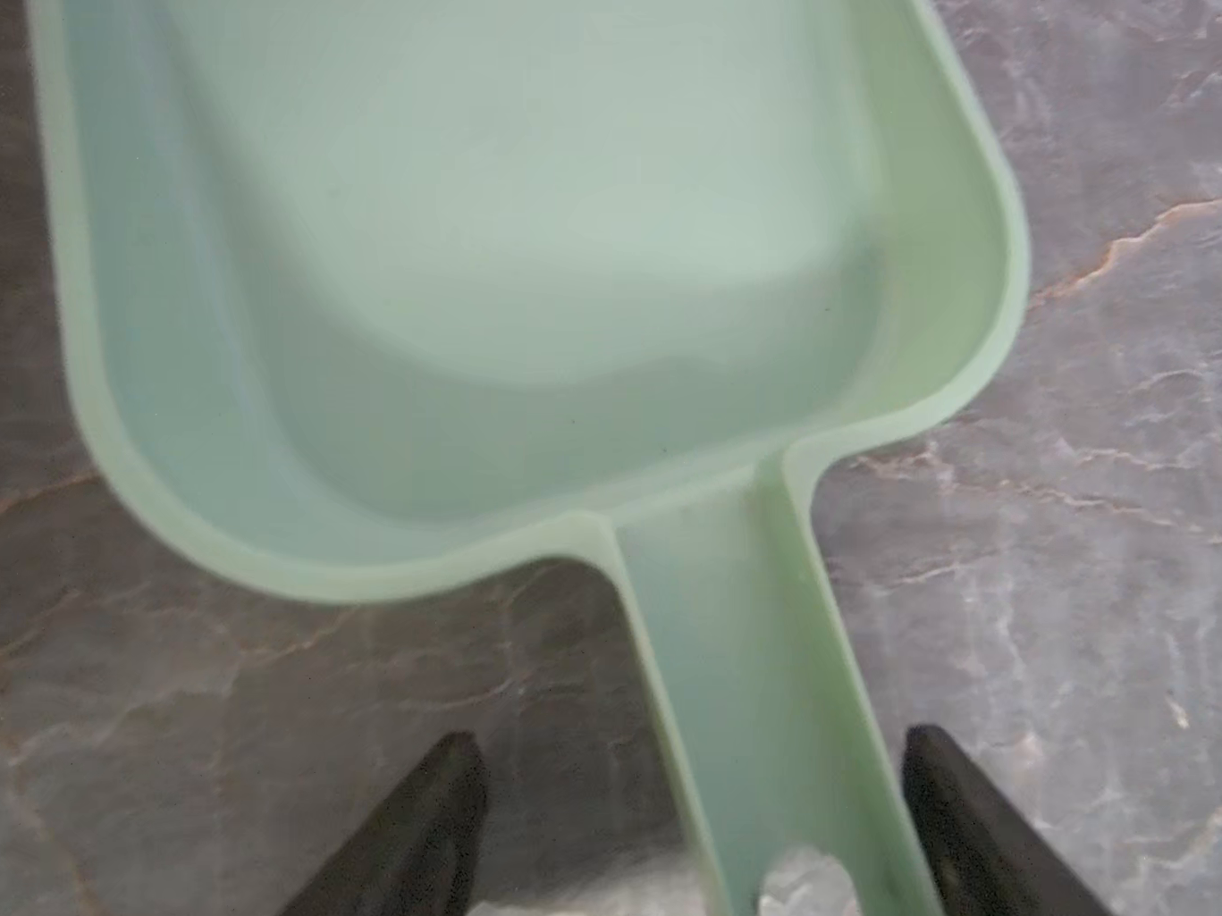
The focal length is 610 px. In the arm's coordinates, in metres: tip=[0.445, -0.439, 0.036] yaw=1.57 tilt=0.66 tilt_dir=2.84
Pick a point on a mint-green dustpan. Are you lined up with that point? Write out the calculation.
Mint-green dustpan: at (507, 222)
Going straight down, the gripper lands at: (655, 741)
Gap right in the picture ≈ -0.029 m
Gap up in the picture ≈ 0.089 m
Picture right, in the arm's axes = (cos(yaw), sin(yaw)) = (cos(1.57), sin(1.57)) = (0.001, 1.000)
Picture up, in the arm's axes = (-sin(yaw), cos(yaw)) = (-1.000, 0.001)
Move = gap right * picture right + gap up * picture up = -0.029 * (0.001, 1.000) + 0.089 * (-1.000, 0.001) = (-0.089, -0.029) m
New position = tip + move = (0.445, -0.439) + (-0.089, -0.029) = (0.356, -0.468) m
Distance to move = sqrt((-0.089)^2 + (-0.029)^2) = 0.094 m
Lined up (within 0.02 m)? 0.094 >= 0.02, so no
